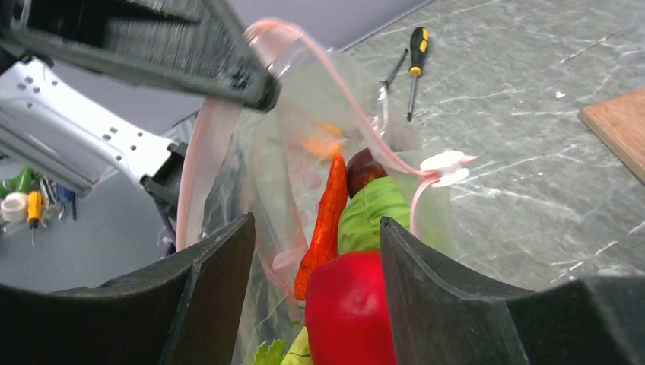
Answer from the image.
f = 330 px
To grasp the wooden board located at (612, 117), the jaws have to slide right.
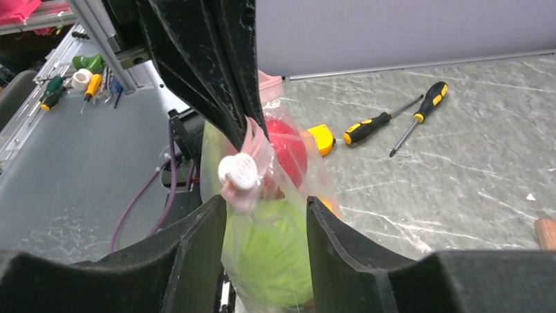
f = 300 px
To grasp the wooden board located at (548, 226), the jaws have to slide right.
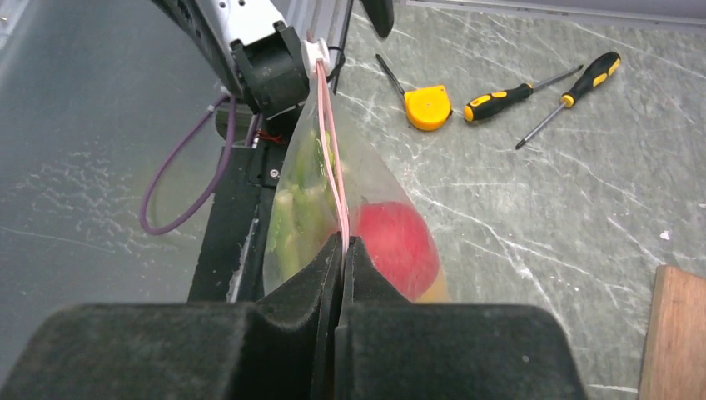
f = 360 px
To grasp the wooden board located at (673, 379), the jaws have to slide right.
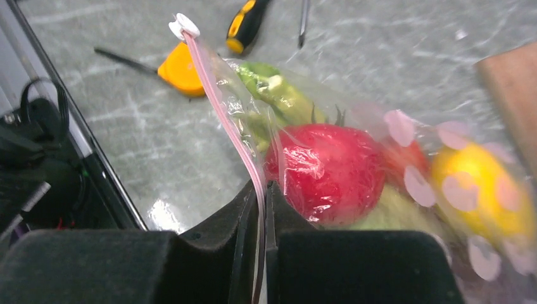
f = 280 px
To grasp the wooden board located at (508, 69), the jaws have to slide right.
